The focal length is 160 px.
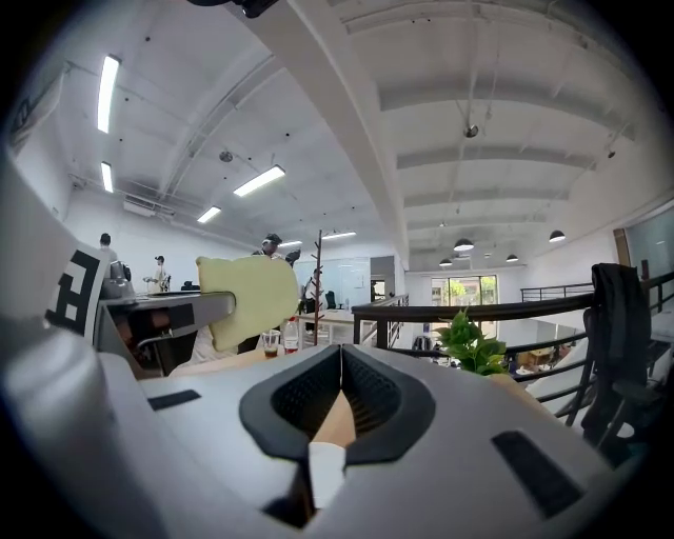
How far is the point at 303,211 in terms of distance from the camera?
506.5 cm

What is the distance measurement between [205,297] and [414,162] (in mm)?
3913

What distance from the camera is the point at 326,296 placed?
20.356ft

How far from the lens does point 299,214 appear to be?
17.292 feet

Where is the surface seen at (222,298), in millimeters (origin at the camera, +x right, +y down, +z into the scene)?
(-118, 31, 138)

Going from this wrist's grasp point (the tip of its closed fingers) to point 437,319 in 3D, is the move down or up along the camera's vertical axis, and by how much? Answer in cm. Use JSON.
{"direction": "down", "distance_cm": 20.7}

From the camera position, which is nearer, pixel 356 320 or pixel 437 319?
pixel 437 319

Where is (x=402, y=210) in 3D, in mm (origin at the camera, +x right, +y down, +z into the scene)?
(1938, -1786, 4537)

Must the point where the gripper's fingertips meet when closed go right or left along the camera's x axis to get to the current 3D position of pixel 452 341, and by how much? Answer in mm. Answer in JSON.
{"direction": "right", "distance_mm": 358}

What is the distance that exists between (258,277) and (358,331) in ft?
2.654

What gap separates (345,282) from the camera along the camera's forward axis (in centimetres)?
633.9

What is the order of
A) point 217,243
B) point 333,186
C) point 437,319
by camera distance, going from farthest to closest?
point 217,243, point 333,186, point 437,319

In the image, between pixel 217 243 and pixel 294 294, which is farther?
pixel 217 243

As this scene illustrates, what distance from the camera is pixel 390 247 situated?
588.6 centimetres

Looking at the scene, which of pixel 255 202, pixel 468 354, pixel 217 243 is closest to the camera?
pixel 468 354

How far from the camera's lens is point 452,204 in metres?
3.974

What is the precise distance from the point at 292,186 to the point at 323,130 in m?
1.866

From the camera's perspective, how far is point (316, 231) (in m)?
6.653

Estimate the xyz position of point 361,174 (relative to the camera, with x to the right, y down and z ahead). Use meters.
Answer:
(0.204, -0.868, 1.337)

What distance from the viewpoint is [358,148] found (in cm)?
105.0

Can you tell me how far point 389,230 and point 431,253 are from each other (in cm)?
526.3

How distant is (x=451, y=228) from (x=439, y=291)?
2771 mm

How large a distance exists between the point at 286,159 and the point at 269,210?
2.410m

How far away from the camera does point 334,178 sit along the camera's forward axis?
3.530m

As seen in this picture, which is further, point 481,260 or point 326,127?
point 481,260

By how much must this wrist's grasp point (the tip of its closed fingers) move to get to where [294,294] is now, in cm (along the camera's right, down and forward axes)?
(-6.3, -1.2, 13.3)

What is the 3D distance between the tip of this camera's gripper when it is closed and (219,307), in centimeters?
11.3
